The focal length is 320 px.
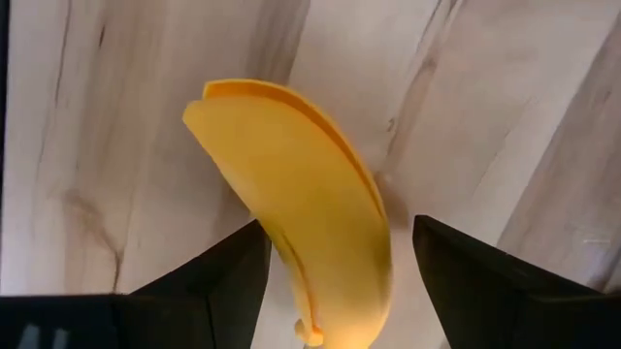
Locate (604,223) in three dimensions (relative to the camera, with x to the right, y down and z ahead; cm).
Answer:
(10.1, 1.7, 10.9)

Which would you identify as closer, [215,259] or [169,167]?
[215,259]

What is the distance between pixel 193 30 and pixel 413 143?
0.081 meters

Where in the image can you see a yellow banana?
[292, 203]

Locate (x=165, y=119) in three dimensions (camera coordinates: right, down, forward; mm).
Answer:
(-53, -19, 108)

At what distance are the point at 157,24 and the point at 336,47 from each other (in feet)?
0.191

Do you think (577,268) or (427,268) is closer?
(427,268)

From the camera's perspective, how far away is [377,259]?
0.317ft

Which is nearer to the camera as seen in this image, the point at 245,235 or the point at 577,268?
the point at 245,235

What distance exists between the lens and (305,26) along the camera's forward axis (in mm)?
98

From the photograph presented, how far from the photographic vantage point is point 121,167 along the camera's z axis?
114 millimetres

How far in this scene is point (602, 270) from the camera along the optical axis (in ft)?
0.372

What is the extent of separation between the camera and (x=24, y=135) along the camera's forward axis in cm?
11.2

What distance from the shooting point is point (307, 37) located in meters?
0.099

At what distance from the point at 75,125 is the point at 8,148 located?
2.9 centimetres

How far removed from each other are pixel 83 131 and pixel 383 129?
0.106 meters

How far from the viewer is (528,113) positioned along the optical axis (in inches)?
3.97

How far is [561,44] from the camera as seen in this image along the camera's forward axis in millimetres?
95
